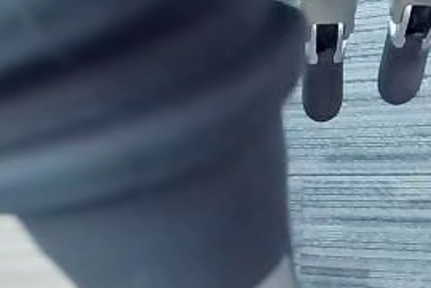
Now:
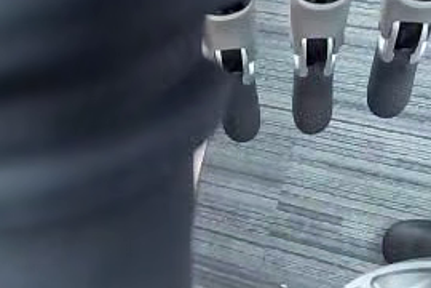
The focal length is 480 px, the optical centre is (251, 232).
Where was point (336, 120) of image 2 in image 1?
[341, 174]
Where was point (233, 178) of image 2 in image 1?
hidden
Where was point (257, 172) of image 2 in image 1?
hidden
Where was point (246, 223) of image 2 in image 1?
out of view
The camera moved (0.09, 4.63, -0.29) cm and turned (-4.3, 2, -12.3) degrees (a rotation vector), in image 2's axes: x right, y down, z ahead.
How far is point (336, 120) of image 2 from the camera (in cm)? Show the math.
Match in image 1: (341, 174)
Lens distortion: small
With the camera's turn undone = (341, 174) rotated by (4.3, -2, 12.3) degrees = (339, 157)
Parallax in y = 157 − 120 = 37 px
Pixels from centre = 157 − 232 = -75 px
Depth = (focal length × move down − pixels from centre × move ahead) / parallax = (480 × 4.63 − (-75) × (-0.29)) / 37 = (2222.4 − 21.75) / 37 = 2200.65 / 37 = 59.5 cm
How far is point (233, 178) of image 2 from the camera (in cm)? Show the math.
Match in image 1: hidden, so can't triangulate
Depth by eye ≈ 63.7 cm
